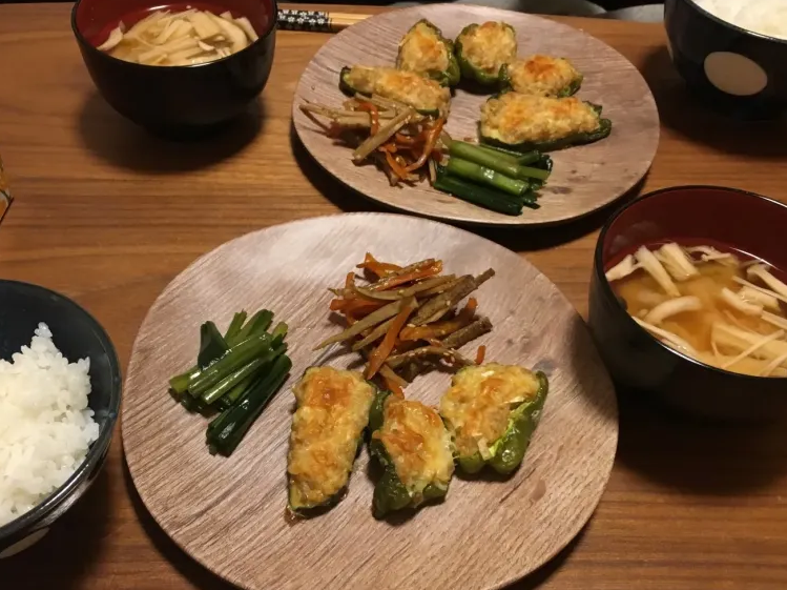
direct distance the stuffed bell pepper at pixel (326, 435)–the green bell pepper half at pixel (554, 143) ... 251 millimeters.
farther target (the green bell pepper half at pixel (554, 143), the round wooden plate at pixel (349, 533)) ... The green bell pepper half.
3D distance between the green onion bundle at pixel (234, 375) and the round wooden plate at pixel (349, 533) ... 92 millimeters.
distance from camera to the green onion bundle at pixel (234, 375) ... 509 millimeters.
